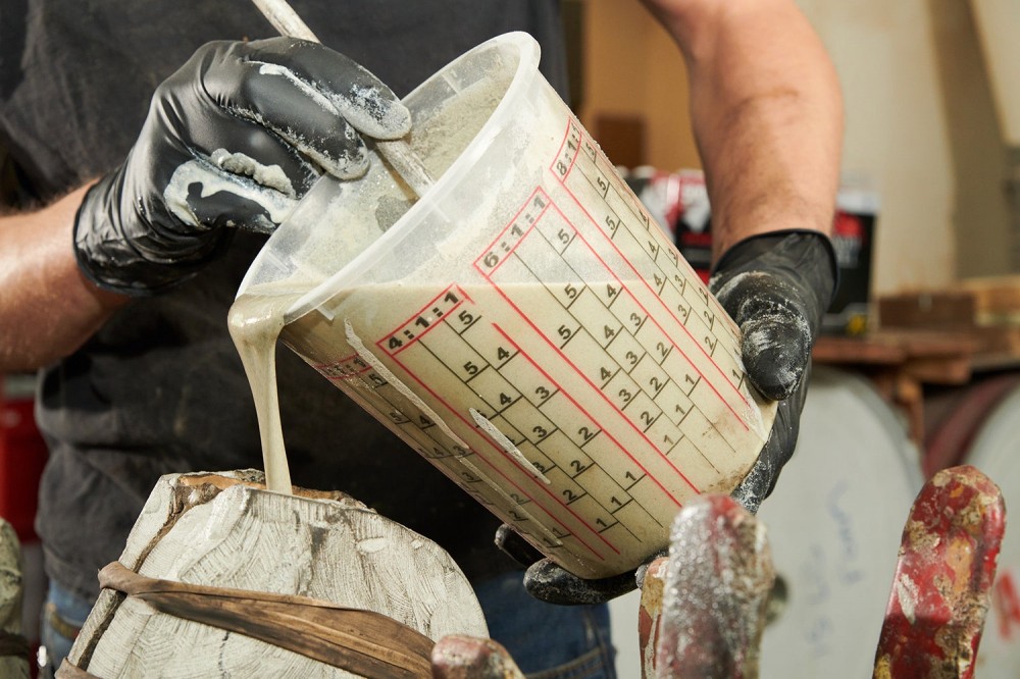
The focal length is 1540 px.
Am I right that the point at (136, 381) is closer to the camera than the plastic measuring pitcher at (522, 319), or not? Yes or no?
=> no
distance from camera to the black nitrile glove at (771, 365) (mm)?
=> 630
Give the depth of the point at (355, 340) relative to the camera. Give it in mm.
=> 550
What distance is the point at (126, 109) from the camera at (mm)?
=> 800
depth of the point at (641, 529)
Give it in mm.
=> 613
